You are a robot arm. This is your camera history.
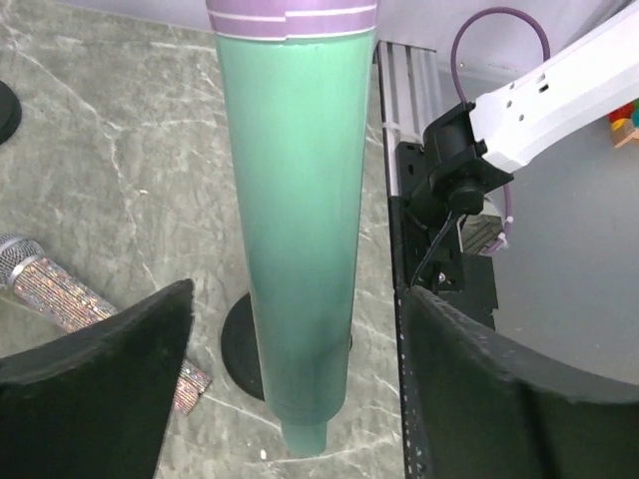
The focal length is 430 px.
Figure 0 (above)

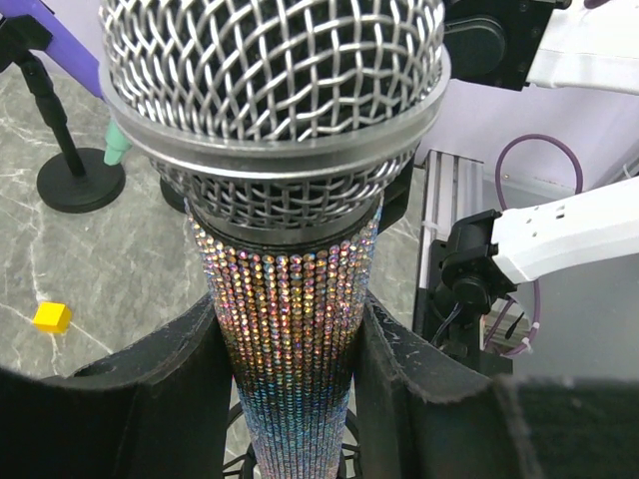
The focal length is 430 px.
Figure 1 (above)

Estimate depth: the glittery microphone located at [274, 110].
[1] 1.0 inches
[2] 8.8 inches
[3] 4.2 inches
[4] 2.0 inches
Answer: [4]
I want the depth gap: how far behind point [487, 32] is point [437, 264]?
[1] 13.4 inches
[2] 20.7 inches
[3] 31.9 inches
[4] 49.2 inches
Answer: [1]
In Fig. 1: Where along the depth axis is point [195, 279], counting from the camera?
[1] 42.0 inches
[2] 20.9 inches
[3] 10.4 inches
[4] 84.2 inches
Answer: [2]
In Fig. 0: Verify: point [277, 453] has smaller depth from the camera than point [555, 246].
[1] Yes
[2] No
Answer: [1]
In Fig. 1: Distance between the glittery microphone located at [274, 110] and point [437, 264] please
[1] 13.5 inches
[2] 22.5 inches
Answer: [2]
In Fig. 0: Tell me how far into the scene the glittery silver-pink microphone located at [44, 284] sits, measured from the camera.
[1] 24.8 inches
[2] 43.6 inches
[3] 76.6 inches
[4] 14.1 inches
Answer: [4]
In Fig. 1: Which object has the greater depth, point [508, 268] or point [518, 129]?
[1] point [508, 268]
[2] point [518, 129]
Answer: [2]
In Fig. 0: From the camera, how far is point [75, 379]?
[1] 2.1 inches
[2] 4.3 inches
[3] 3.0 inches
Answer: [3]
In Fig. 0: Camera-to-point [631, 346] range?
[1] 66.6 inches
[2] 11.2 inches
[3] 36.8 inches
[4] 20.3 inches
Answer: [4]
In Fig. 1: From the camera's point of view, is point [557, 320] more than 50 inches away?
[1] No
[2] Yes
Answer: [1]
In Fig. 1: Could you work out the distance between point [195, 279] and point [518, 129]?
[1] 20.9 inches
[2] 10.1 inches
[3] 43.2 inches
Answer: [1]
